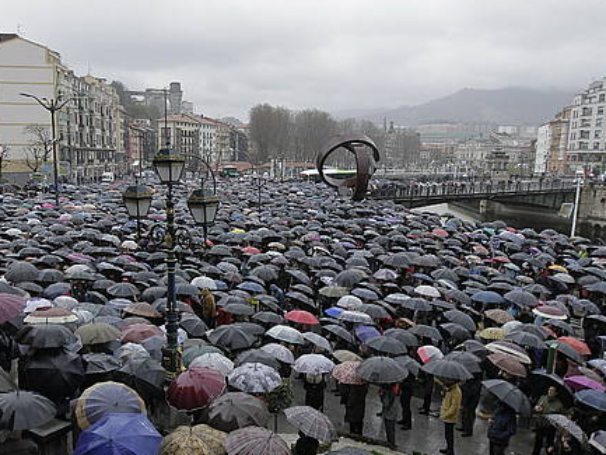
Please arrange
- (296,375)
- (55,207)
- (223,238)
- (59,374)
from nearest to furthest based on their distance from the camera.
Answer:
1. (59,374)
2. (296,375)
3. (223,238)
4. (55,207)

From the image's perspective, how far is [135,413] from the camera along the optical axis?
739cm

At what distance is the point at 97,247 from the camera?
67.2 ft

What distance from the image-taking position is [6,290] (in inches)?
444

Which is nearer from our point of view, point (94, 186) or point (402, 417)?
point (402, 417)

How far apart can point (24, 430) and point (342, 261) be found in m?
15.8

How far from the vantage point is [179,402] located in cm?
834

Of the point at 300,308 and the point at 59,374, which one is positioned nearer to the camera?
the point at 59,374

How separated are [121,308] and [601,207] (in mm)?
63749

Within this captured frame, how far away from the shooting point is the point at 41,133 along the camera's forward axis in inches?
2841

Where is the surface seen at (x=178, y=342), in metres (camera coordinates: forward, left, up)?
(10.78, 2.24, -2.06)

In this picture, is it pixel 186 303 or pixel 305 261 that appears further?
pixel 305 261

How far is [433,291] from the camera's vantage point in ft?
53.8

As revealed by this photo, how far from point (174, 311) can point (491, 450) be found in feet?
18.3

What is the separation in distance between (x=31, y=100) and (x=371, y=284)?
69635 millimetres

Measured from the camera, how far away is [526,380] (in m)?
11.7

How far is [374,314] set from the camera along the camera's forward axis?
1426cm

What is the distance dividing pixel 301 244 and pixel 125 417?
18773 mm

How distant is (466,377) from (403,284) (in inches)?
425

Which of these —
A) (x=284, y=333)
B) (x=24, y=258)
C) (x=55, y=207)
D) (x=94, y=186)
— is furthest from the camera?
(x=94, y=186)

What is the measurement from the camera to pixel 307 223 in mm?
31142

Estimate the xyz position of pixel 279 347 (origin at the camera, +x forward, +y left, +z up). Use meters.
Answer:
(11.02, 0.44, -2.20)

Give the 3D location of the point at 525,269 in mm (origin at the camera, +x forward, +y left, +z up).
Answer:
(24005, -8638, -1661)
